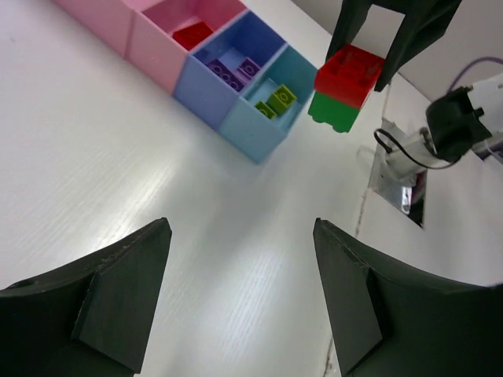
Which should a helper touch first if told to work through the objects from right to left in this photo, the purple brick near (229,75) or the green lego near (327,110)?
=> The green lego
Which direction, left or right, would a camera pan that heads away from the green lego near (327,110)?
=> Left
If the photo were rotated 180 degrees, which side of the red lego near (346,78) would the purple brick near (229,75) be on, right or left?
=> Right
